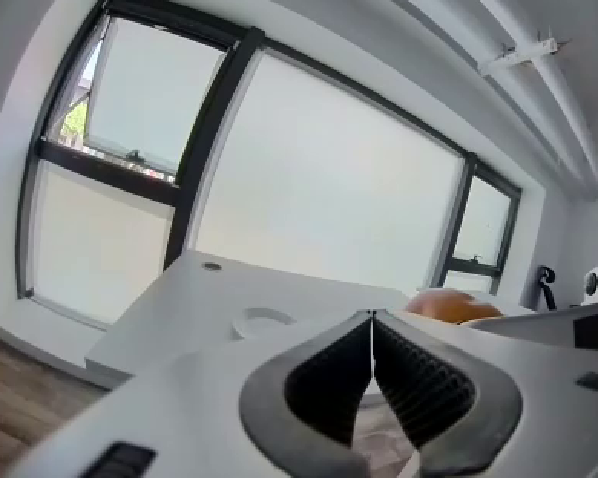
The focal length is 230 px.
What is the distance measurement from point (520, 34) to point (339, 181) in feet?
3.645

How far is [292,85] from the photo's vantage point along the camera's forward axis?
103.9 centimetres

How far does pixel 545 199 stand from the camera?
4.144 feet

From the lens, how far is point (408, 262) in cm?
142.4

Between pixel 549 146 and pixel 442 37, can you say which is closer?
pixel 442 37

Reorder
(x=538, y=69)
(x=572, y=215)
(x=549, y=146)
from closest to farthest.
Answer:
1. (x=538, y=69)
2. (x=549, y=146)
3. (x=572, y=215)

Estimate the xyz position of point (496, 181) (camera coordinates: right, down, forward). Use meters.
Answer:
(1.578, -0.428, 1.385)

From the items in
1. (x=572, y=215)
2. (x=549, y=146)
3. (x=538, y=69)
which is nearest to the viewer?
(x=538, y=69)

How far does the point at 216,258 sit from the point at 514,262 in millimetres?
2252

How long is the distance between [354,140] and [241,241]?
79.8 centimetres

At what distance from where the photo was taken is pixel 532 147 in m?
1.100

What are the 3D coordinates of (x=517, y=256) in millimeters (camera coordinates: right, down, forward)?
(1877, 246, 1468)

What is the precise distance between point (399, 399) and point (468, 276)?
2.024m

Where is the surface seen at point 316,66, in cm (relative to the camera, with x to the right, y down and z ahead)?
(4.1, -86.5, 98.5)

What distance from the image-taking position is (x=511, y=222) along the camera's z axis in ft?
5.020

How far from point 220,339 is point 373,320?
1.308 ft

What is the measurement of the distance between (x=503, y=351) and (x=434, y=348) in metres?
0.024

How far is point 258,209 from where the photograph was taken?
116.7 centimetres

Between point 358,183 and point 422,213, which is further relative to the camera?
point 422,213

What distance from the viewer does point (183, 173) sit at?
1.000 metres

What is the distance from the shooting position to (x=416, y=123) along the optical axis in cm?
115.0

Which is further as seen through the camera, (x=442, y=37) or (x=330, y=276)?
(x=330, y=276)

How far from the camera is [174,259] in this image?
1066 millimetres
